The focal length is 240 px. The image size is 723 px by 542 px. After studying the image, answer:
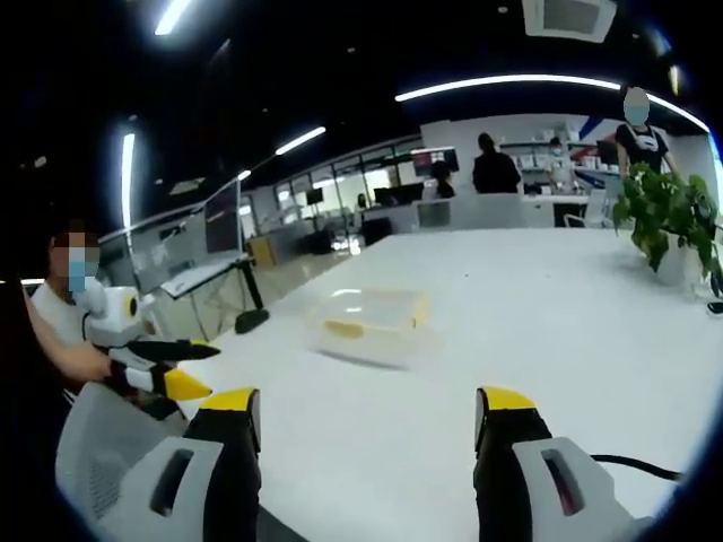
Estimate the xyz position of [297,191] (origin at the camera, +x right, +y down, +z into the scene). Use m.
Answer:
(-1.577, -2.047, 5.247)

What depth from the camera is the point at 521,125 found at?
135.09 inches

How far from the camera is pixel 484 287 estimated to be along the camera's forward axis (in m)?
0.482

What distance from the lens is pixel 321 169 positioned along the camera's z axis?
5.147m

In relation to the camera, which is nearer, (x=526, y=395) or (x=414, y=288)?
(x=526, y=395)

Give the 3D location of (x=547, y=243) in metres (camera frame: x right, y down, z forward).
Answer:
(0.637, -0.122, 0.655)

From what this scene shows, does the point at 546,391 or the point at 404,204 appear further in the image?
the point at 404,204

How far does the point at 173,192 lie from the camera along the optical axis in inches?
135.52

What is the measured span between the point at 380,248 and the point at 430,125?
511.6 centimetres

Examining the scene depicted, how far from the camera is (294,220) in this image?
5040mm

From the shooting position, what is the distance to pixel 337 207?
5.241 m

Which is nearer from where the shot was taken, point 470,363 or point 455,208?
point 470,363

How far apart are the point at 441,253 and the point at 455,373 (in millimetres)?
577

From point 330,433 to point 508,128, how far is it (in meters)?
5.646

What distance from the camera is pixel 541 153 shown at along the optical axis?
11.157 feet

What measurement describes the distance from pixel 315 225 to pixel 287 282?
6.456 ft

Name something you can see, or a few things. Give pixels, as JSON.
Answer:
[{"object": "container", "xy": [373, 322]}]

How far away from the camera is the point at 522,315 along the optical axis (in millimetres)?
345
